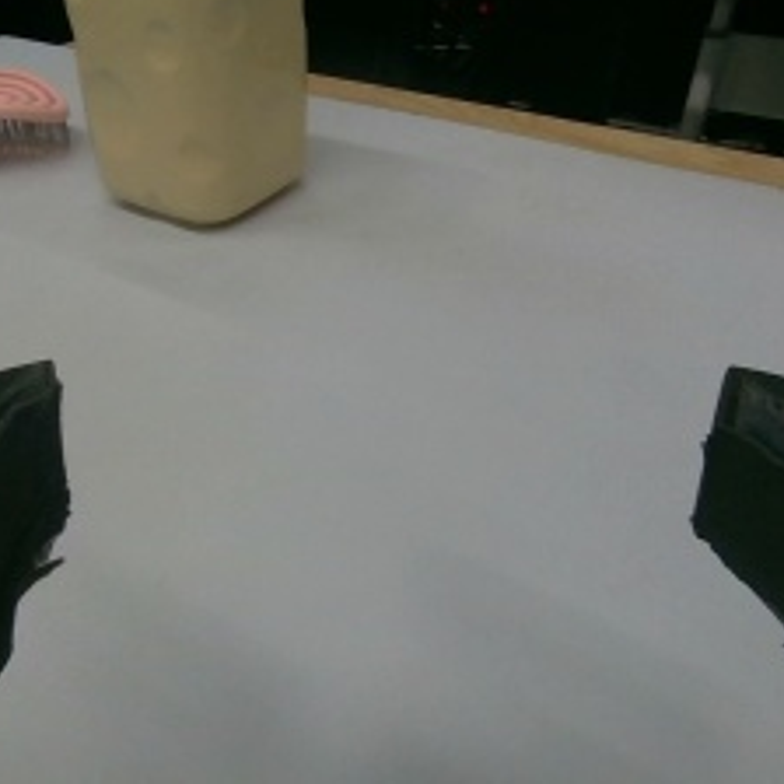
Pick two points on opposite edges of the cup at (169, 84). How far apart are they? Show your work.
Actual size ≈ 9.7 cm
Edge pixels: (82, 84), (302, 84)
Size in pixels = 302 - 82 = 220 px
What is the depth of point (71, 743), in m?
0.161
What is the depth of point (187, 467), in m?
0.226
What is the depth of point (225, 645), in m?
0.178
